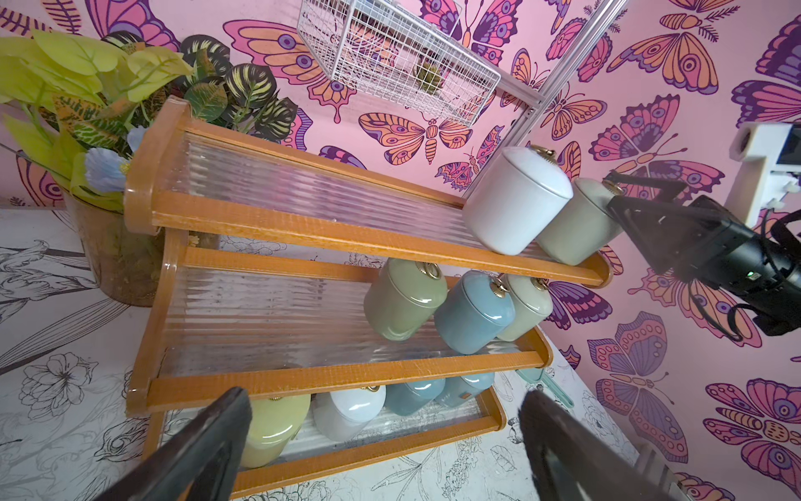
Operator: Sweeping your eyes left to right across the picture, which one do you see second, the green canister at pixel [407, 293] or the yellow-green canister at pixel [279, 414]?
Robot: the green canister
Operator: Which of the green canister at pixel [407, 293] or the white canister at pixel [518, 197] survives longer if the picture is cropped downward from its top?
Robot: the green canister
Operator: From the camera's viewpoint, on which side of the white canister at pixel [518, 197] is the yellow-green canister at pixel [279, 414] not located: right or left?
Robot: right
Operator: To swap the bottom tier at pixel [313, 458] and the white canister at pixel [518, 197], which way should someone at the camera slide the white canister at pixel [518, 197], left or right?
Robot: left
